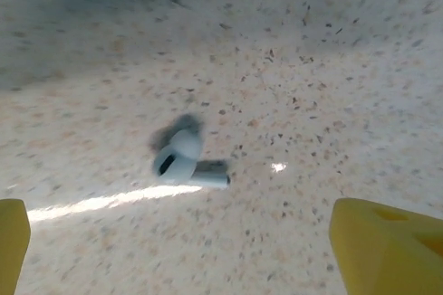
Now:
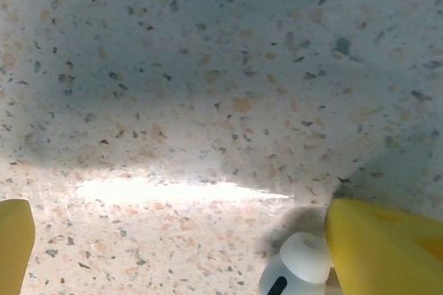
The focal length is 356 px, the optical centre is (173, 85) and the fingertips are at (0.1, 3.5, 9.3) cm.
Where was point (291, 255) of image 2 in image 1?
[177, 142]
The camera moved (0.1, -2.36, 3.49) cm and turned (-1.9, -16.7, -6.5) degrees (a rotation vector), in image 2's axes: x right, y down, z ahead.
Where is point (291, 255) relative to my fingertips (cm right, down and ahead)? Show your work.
Match in image 1: (177, 142)
Lens distortion: small
With the camera's turn undone = (177, 142) rotated by (1.9, 16.7, 6.5) degrees = (277, 138)
Shift in y = 138 - 255 = -117 px
Pixels from centre = 138 - 85 = 53 px
Depth = (focal length × move down - pixels from centre × move ahead) / shift = (356 × (-2.36) - 53 × 3.49) / (-117) = (-840.16 - 184.97) / (-117) = -1025.13 / (-117) = 8.8 cm
Right of the camera = (x - centre x) × depth / focal length = (291 - 173) × 8.8 / 356 = 2.9 cm
Down from the camera = (y - centre y) × depth / focal length = (255 - 85) × 8.8 / 356 = 4.2 cm
Offset = (right, down, depth) - fingertips = (2.9, 4.2, 8.8) - (0.1, 3.5, 9.3) = (2.8, 0.7, -0.5) cm
Between the fingers? maybe
